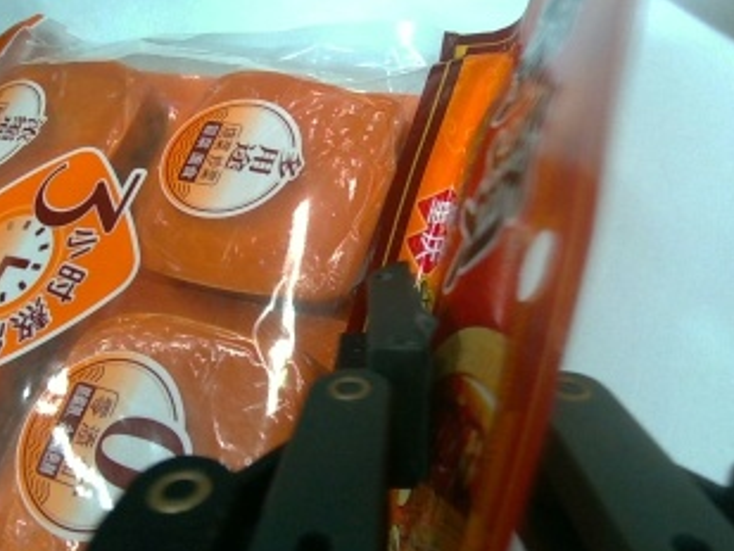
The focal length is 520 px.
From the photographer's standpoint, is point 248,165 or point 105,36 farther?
point 105,36

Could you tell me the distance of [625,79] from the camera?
0.438 feet

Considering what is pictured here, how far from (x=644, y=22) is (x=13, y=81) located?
0.608 ft

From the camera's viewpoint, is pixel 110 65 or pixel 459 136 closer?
pixel 459 136

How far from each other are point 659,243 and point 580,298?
0.023 metres

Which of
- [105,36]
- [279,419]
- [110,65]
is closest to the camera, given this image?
[279,419]

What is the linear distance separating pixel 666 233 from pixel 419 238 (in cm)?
5.9

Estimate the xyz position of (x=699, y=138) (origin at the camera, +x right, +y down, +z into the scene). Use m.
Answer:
(0.083, -0.034, 0.126)

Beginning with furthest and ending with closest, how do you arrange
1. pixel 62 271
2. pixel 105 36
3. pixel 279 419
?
1. pixel 105 36
2. pixel 62 271
3. pixel 279 419

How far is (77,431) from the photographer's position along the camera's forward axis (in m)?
0.103

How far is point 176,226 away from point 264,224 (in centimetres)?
2.1

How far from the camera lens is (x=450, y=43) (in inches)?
5.68

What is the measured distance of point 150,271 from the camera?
0.116 meters

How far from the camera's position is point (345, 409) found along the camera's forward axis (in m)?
0.066

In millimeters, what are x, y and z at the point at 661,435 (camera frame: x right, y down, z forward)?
(60, 33, 102)

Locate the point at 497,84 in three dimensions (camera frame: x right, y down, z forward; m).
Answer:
(0.029, -0.043, 0.115)

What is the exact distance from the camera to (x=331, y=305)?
0.109m

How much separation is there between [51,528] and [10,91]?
0.126 meters

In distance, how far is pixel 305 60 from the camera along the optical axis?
166 millimetres

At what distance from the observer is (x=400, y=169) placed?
4.71 inches

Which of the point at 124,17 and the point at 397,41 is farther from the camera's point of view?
the point at 124,17

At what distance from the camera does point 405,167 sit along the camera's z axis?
120mm

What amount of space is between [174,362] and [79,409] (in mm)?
21
